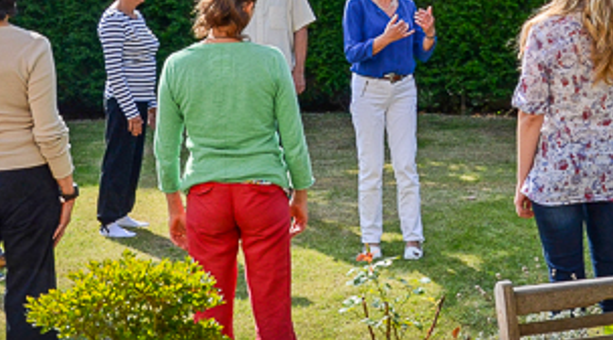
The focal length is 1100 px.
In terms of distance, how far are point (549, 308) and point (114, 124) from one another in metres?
5.16

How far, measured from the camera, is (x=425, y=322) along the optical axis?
5.42m

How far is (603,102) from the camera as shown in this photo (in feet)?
13.7

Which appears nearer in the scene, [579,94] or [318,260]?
[579,94]

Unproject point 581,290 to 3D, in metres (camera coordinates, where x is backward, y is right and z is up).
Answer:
(-2.71, 0.67, -0.29)

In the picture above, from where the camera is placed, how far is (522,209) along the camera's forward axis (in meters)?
4.38

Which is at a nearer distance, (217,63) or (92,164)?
(217,63)

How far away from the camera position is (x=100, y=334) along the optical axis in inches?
123

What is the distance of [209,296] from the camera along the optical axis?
323 cm

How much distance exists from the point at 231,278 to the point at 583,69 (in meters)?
1.54

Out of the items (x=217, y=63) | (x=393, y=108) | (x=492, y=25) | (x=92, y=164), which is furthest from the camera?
(x=492, y=25)

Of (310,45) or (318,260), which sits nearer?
(318,260)

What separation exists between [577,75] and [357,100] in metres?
2.67

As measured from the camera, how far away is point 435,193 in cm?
896

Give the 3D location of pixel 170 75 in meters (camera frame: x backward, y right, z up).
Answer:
(-4.01, -0.50, 0.35)

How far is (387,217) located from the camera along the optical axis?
8095 millimetres

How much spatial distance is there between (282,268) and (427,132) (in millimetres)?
8257

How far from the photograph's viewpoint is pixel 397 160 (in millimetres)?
6722

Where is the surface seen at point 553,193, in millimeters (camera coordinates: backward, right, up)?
(-4177, 931, -87)

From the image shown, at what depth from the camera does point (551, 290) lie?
267 centimetres

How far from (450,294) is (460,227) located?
5.53 ft

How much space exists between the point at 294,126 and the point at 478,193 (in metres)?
5.08

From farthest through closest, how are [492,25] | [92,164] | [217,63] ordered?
[492,25]
[92,164]
[217,63]
